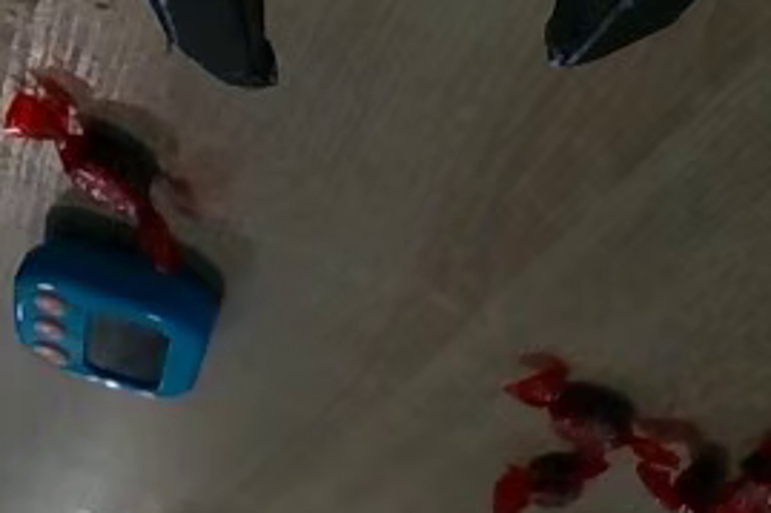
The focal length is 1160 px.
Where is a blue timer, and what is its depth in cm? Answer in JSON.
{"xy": [98, 313], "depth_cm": 33.0}
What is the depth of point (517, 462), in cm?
38.3
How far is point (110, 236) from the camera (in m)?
0.327
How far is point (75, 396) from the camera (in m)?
0.441
